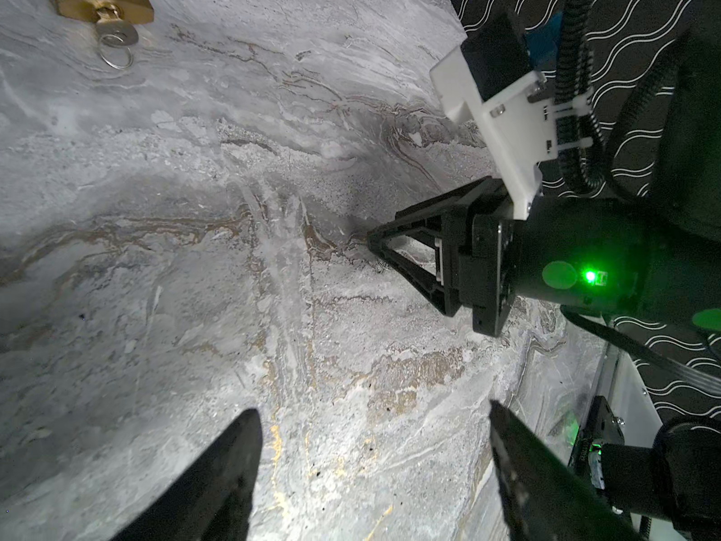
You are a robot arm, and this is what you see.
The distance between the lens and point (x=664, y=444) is 310mm.
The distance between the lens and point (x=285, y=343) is 204mm.
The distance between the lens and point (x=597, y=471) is 349mm.
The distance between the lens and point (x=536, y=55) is 130mm.
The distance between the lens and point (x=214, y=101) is 219mm.
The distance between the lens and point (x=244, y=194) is 214mm.
